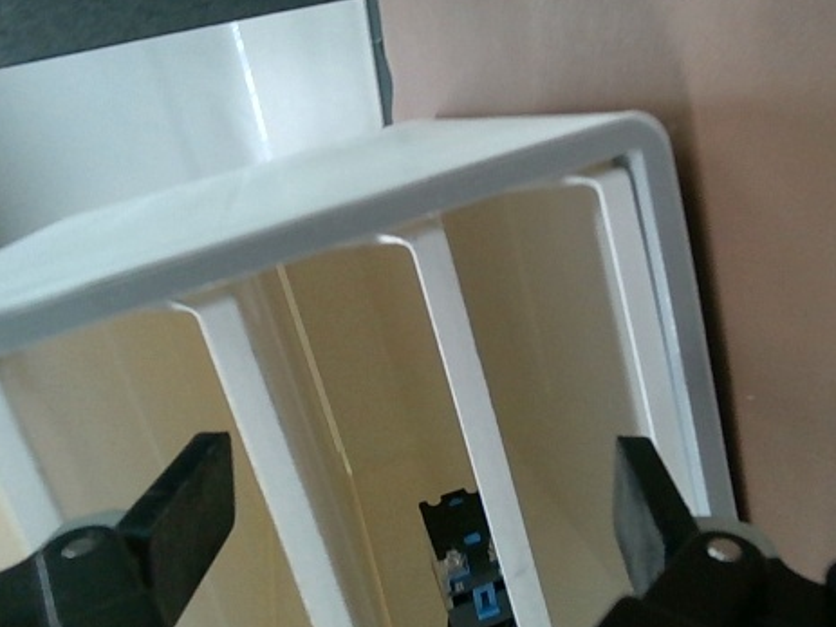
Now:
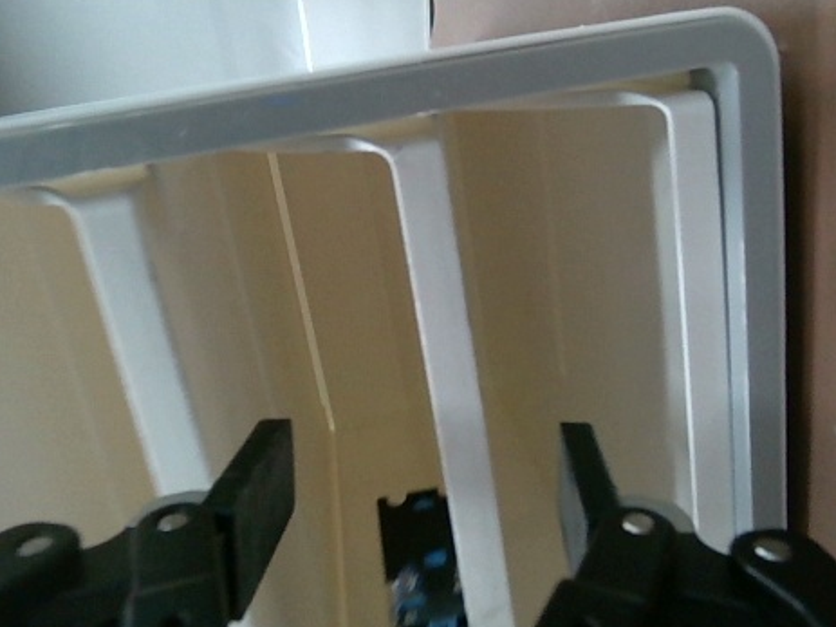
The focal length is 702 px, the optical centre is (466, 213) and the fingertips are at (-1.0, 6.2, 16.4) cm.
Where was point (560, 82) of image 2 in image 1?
[522, 178]
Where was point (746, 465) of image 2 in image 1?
[691, 431]
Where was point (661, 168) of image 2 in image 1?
[600, 225]
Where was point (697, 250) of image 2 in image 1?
[634, 282]
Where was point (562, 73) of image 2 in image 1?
[523, 173]
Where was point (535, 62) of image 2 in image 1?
[504, 167]
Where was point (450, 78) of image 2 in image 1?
[447, 185]
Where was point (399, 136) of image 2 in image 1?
[414, 228]
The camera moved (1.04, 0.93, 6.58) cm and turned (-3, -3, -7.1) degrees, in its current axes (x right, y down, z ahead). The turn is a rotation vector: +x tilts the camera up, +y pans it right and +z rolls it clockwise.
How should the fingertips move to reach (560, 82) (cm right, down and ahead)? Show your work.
In image 1: (522, 178)
Lens distortion: small
Without the rotation = (522, 178) rotated by (3, 3, 7.1) degrees = (566, 150)
Disparity in y = 150 − 82 = 68 px
Pixels from centre = 150 − 213 = -63 px
Depth = (focal length × move down − pixels from centre × move ahead) ÷ disparity = (702 × 0.93 − (-63) × 6.58) ÷ 68 = (652.86 − (-414.54)) ÷ 68 = 1067.4 ÷ 68 = 15.7 cm
Right of the camera = (x − centre x) × depth ÷ focal length = (560 − 466) × 15.7 ÷ 702 = 2.1 cm
Down from the camera = (y − centre y) × depth ÷ focal length = (82 − 213) × 15.7 ÷ 702 = -2.9 cm
From the fingertips = (right, down, depth) − fingertips = (2.1, -2.9, 15.7) − (-1.0, 6.2, 16.4) = (3.1, -9.1, -0.7) cm
Between the fingers? no
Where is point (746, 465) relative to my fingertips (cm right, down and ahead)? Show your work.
In image 1: (691, 431)
Lens distortion: small
Without the rotation = (691, 431) rotated by (3, 3, 7.1) degrees = (702, 423)
Disparity in x = 702 − 746 = -44 px
Pixels from centre = 702 − 466 = 236 px
Depth = (focal length × move right − pixels from centre × move ahead) ÷ disparity = (702 × 1.04 − 236 × 6.58) ÷ (-44) = (730.08 − 1552.88) ÷ (-44) = -822.8 ÷ (-44) = 18.7 cm
Right of the camera = (x − centre x) × depth ÷ focal length = (746 − 466) × 18.7 ÷ 702 = 7.5 cm
Down from the camera = (y − centre y) × depth ÷ focal length = (465 − 213) × 18.7 ÷ 702 = 6.7 cm
From the fingertips = (right, down, depth) − fingertips = (7.5, 6.7, 18.7) − (-1.0, 6.2, 16.4) = (8.5, 0.5, 2.3) cm
Between the fingers? no
